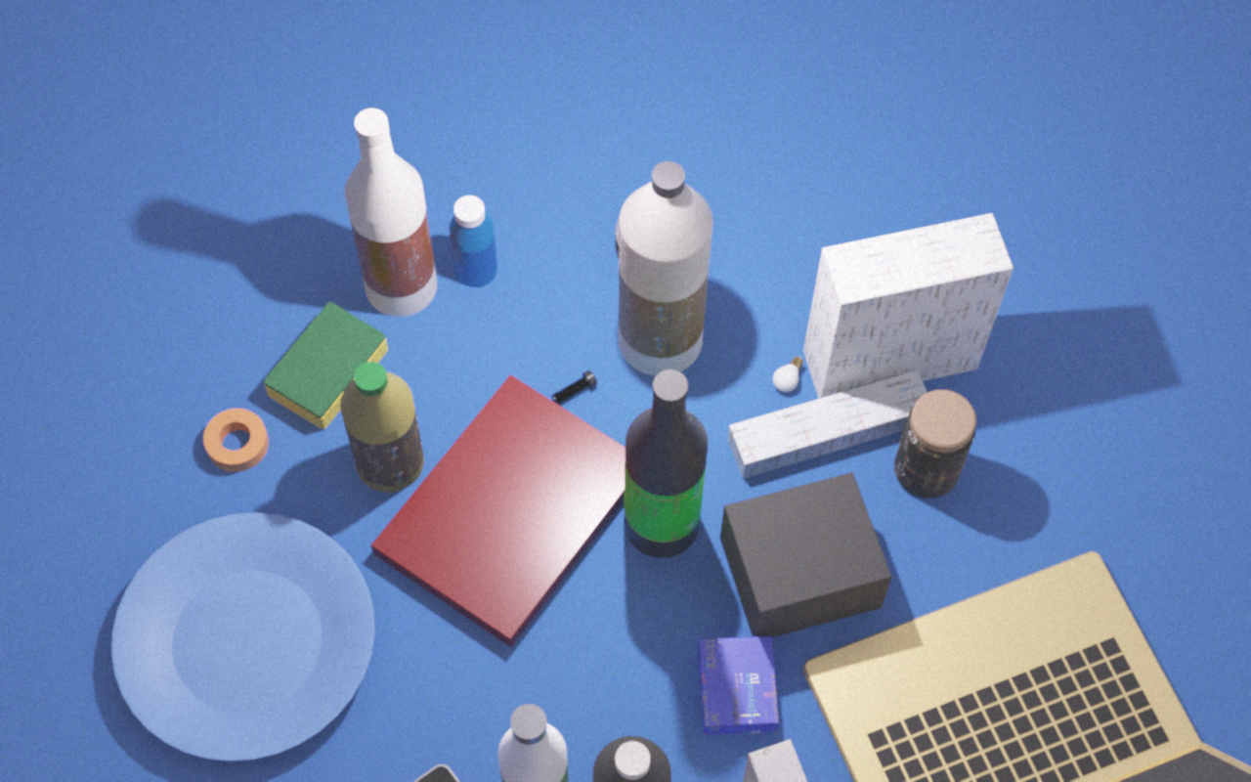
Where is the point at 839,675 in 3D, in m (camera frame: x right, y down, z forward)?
(0.204, 0.272, 1.893)

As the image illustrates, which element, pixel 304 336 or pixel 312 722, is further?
pixel 304 336

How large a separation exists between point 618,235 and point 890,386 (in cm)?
33.0

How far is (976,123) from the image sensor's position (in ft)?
7.21

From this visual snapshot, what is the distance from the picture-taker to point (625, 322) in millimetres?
1991

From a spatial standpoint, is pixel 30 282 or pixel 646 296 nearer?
pixel 646 296

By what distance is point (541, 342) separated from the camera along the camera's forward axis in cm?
206.8

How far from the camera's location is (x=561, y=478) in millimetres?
1971

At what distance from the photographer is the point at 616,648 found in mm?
1916

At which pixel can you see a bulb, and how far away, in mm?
(788, 375), 2024 mm

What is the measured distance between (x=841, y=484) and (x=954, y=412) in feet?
0.42

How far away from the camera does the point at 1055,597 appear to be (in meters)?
1.93

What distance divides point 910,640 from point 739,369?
0.34m

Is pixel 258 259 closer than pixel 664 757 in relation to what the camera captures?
No

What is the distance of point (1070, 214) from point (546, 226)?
56.7 cm

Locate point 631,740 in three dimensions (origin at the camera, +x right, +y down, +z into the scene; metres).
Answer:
(0.006, 0.309, 1.751)

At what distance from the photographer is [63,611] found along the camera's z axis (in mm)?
1929

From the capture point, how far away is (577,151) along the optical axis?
2177mm
